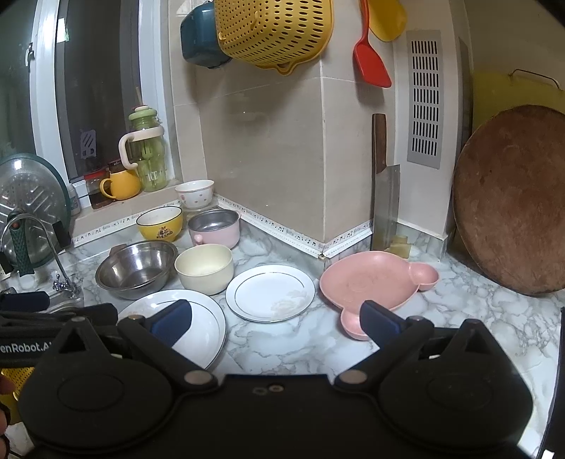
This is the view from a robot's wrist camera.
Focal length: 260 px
<question>Hooking the cleaver and towing it rightward across the picture would take it which way, away from the centre or toward the centre?</question>
<answer>away from the centre</answer>
<question>If this photo were flipped top-to-bottom, on which side would the cleaver appear, right or left?</question>
<answer>right</answer>
<question>For which would a laser rangefinder at the camera measure a shorter light flight time: the cleaver or the yellow colander?</question>
<answer>the yellow colander</answer>
